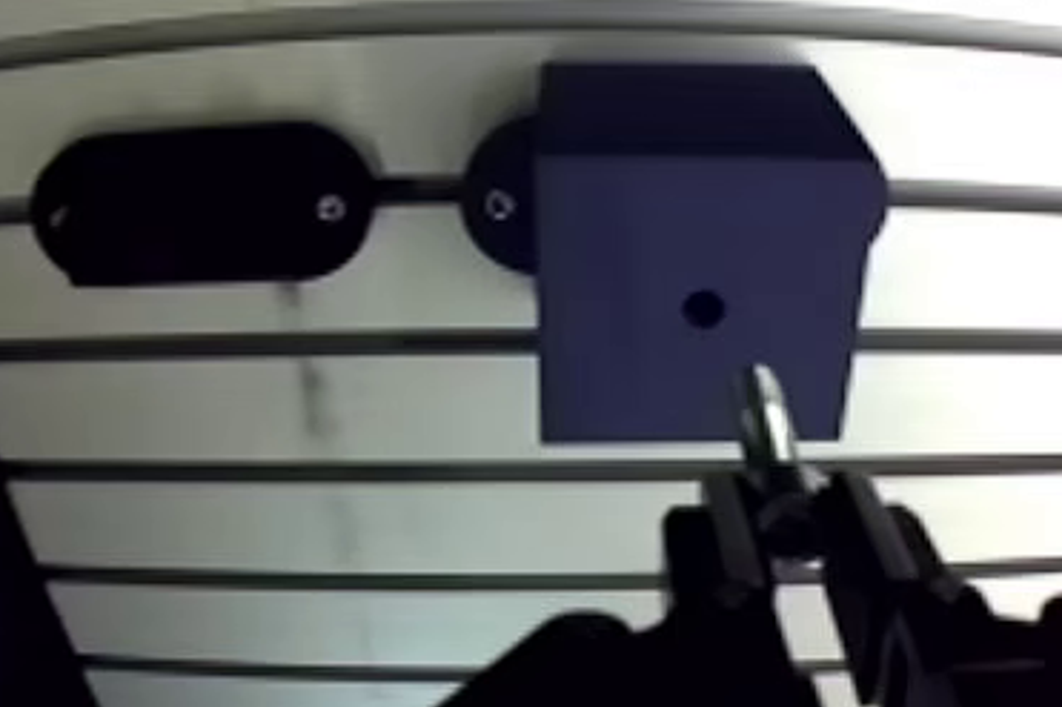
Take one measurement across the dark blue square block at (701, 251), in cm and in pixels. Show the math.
True size ≈ 7.3 cm
Opposite edges: (539, 251), (865, 251)
Size in the image = 865 - 539 = 326 px
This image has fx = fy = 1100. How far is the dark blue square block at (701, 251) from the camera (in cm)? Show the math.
Depth = focal length · true size / size in the image = 1100 · 7.3 / 326 = 24.6 cm
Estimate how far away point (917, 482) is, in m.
0.368
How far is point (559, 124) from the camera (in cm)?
24.3
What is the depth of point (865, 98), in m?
0.289
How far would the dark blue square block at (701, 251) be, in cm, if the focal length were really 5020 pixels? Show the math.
Depth = focal length · true size / size in the image = 5020 · 7.3 / 326 = 112.4 cm
